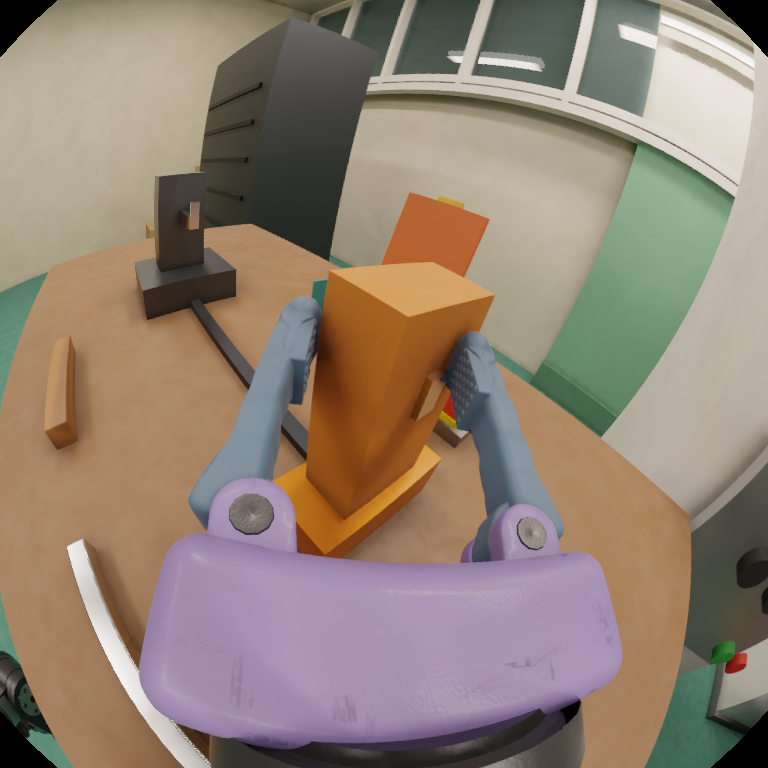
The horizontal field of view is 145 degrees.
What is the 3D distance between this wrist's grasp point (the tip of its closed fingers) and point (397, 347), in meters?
0.037

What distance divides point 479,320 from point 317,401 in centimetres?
8.8

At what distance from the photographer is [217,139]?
3.653ft

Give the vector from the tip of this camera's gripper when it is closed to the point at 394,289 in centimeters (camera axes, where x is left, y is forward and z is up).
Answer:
(-0.2, -2.8, 1.6)

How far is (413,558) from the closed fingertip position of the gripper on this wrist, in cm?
17.5

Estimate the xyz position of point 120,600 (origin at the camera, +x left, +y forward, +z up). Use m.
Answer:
(0.185, 0.115, -0.152)

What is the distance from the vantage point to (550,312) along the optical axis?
180.9 centimetres

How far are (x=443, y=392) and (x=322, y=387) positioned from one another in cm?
6.7

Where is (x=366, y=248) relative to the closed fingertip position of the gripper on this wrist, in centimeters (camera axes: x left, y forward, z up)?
(17.0, 258.1, 128.2)

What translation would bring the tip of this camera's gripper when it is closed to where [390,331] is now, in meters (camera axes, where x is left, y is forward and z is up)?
(-0.001, -0.037, -0.001)

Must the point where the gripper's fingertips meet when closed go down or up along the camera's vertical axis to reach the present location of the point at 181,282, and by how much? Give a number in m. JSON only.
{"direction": "up", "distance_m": 0.136}

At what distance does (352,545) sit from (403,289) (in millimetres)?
177

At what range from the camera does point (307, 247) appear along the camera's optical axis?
4.652 ft

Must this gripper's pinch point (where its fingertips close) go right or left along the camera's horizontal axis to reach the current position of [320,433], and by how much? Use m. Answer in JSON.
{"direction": "left", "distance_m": 0.035}

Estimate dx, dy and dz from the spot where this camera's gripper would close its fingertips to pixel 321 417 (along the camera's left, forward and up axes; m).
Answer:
(0.033, 0.014, -0.035)

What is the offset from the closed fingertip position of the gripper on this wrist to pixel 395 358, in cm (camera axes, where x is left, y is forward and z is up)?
(-0.2, -3.4, -1.0)

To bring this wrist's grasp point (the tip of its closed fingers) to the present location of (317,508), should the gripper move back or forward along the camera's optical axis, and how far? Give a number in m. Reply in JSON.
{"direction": "forward", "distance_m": 0.044}

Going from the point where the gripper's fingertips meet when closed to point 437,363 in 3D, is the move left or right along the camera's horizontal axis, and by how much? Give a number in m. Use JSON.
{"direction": "right", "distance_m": 0.022}

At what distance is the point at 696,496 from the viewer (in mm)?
310

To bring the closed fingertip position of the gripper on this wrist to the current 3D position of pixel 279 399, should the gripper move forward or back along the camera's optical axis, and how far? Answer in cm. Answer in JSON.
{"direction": "back", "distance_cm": 5.0}
